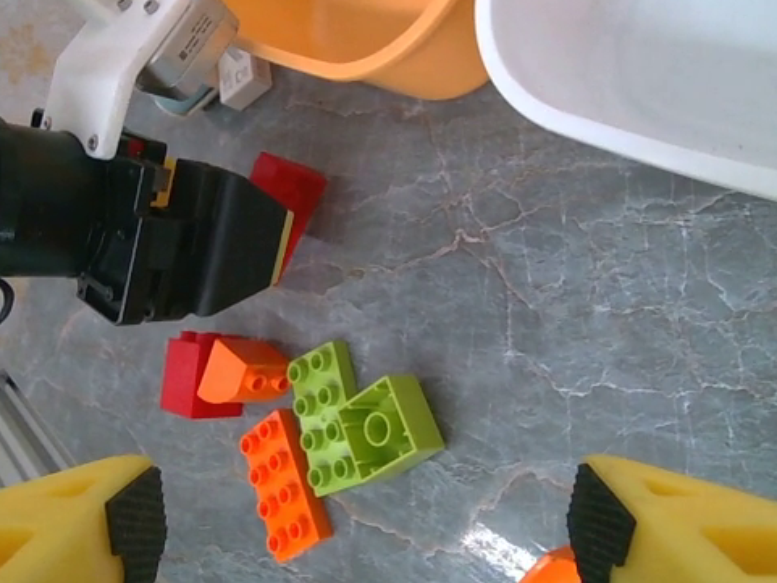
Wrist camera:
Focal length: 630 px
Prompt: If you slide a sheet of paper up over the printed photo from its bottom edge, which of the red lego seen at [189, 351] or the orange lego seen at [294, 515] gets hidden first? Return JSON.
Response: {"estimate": "the orange lego"}

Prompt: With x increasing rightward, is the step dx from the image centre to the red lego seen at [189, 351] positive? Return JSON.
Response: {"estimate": "no"}

